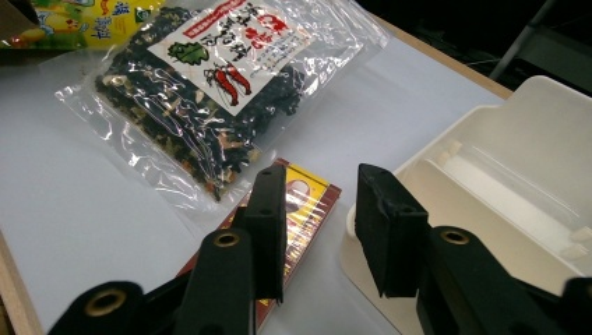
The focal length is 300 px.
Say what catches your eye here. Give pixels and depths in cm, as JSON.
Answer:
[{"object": "bag", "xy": [203, 71], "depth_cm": 27.1}, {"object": "white tray", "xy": [504, 140], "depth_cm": 29.4}]

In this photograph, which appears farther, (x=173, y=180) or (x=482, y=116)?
(x=482, y=116)

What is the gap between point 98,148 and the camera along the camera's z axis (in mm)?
260

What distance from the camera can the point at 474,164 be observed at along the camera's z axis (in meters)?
0.309

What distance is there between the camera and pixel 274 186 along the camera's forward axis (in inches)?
3.58

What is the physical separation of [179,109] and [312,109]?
13.7 cm

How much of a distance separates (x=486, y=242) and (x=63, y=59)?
433mm

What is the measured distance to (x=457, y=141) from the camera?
29.6cm

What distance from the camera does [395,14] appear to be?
1.653 meters

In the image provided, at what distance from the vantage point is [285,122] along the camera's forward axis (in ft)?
0.960

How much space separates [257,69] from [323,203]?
140 millimetres

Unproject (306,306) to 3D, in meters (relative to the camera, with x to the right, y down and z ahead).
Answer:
(0.007, 0.093, 0.203)

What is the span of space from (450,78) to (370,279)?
13.20 inches

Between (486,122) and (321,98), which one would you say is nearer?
(486,122)

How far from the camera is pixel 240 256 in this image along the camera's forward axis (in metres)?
0.063

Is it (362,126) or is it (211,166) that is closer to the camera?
(211,166)

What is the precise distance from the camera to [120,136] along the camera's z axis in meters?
0.271

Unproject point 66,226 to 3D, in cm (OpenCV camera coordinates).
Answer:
(-16.3, 4.2, 21.4)
